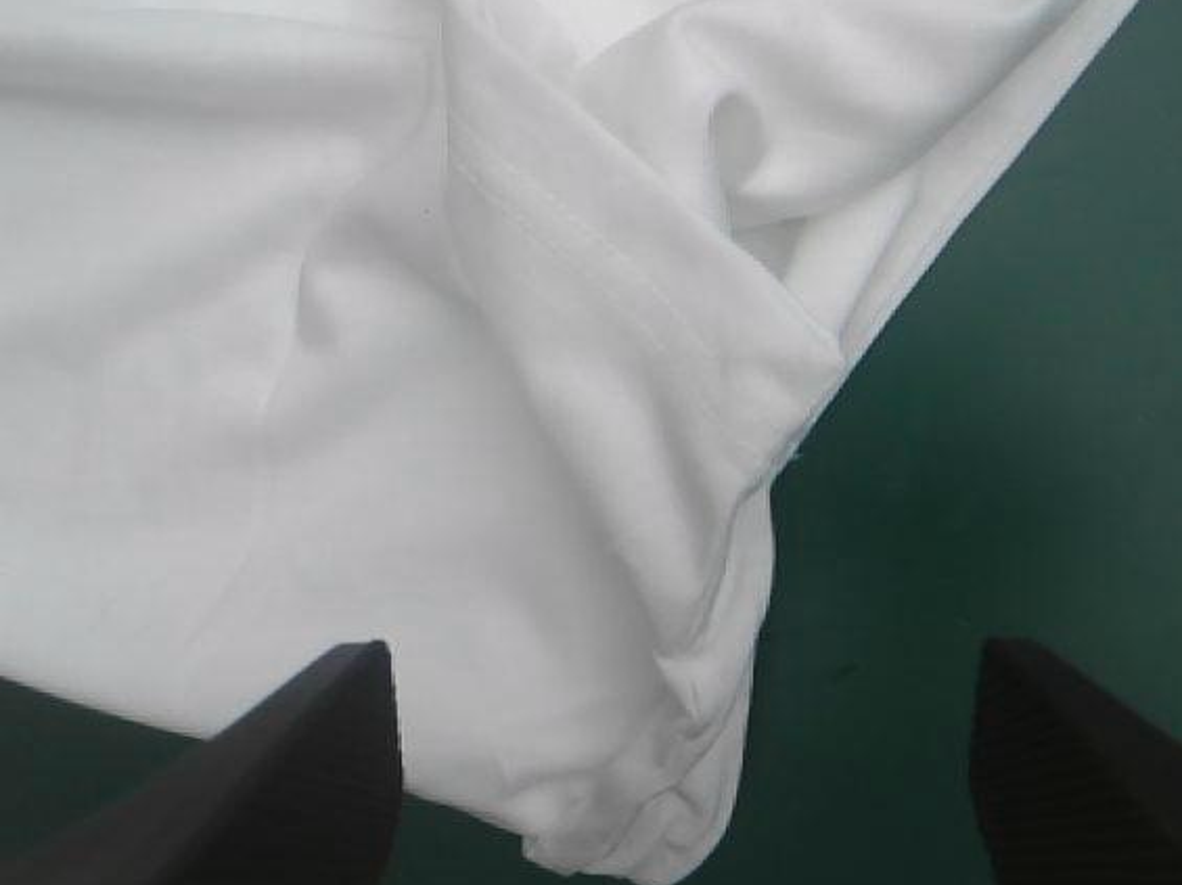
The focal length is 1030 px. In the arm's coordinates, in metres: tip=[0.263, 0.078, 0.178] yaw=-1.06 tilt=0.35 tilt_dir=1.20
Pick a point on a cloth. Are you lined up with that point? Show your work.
Cloth: pixel (434, 314)
Spot straight below the gripper: (760, 585)
Gap right in the image ≈ -0.079 m
Gap up in the image ≈ 0.050 m
Image right, in the arm's axes = (cos(yaw), sin(yaw)) = (cos(-1.06), sin(-1.06)) = (0.489, -0.872)
Image up, in the arm's axes = (-sin(yaw), cos(yaw)) = (0.872, 0.489)
Move = gap right × image right + gap up × image up = -0.079 × (0.489, -0.872) + 0.050 × (0.872, 0.489) = (0.005, 0.093) m
Goal = tip + move = (0.263, 0.078) + (0.005, 0.093) = (0.268, 0.171) m
Length of the move = √(0.005² + 0.093²) = 0.093 m
Lined up (within 0.02 m)? 0.093 ≥ 0.02, so no
